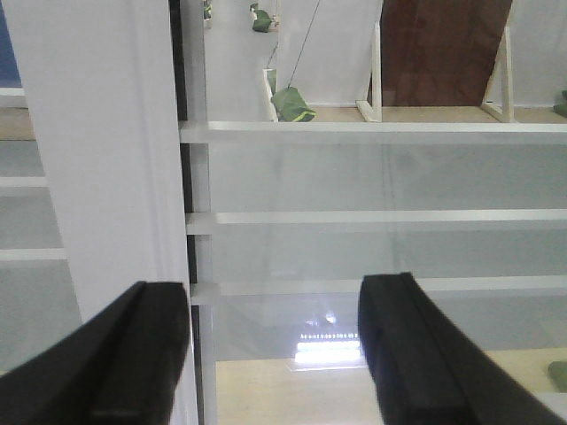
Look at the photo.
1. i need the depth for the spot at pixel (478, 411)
The image puts the spot at pixel (478, 411) at a depth of 6.7 cm.
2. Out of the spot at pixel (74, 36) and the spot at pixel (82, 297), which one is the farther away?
Given the spot at pixel (74, 36) and the spot at pixel (82, 297), the farther one from the lens is the spot at pixel (82, 297).
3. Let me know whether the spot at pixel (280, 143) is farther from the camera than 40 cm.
no
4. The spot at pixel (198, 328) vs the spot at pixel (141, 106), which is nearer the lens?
When the spot at pixel (198, 328) and the spot at pixel (141, 106) are compared by distance to the camera, the closer is the spot at pixel (141, 106).
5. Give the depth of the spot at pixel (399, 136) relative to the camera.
Measured from the camera, the spot at pixel (399, 136) is 31.8 cm away.
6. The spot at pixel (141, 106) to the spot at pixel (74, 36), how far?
Taking depth into account, the spot at pixel (141, 106) and the spot at pixel (74, 36) are 5.4 cm apart.
